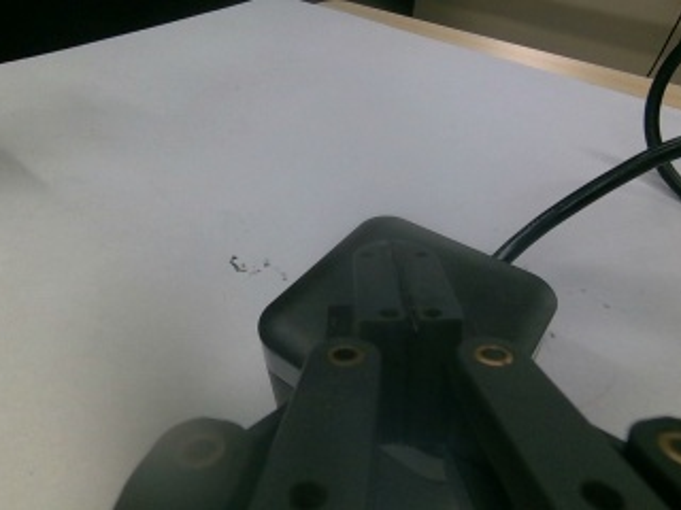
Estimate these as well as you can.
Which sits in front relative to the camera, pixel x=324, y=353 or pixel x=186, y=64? Pixel x=324, y=353.
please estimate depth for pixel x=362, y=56 About 15.4 in.
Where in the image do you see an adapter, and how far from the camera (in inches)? x=409, y=309, 3.2 in
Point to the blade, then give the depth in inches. The camera can't see the blade from here.
